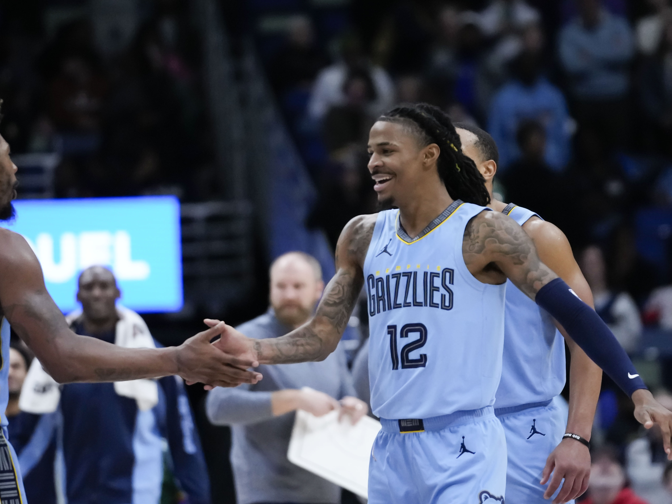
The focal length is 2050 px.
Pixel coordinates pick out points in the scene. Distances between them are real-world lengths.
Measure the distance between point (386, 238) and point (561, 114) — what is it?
14.2m

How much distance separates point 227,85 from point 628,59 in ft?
15.6

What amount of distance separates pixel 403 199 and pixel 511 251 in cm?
65

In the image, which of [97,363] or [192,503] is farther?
[192,503]

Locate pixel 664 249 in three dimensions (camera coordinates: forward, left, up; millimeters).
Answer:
(21110, -3382, 30)

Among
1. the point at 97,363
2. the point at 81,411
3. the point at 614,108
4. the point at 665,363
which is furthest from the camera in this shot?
the point at 614,108

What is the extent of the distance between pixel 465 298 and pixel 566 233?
476 inches

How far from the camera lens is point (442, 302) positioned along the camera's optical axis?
24.2 ft

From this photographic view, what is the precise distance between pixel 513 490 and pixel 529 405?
37cm

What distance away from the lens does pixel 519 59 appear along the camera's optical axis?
2191 cm

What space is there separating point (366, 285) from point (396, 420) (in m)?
0.68

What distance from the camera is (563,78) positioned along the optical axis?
2360 cm

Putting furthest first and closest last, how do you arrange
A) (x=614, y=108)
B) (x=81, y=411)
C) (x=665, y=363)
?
(x=614, y=108) → (x=665, y=363) → (x=81, y=411)

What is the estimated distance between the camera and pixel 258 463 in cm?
1094

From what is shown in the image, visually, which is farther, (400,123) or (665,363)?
(665,363)

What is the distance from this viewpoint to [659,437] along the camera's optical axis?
47.0 feet

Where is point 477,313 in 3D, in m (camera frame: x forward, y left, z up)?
(7.41, -0.51, -0.22)

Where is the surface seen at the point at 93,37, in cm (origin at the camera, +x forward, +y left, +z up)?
(2775, 327, 289)

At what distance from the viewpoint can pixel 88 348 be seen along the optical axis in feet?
23.1

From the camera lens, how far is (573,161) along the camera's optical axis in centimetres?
2236

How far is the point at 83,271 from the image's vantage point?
11.9m

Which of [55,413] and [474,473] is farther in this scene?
[55,413]

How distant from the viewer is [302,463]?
10385 mm
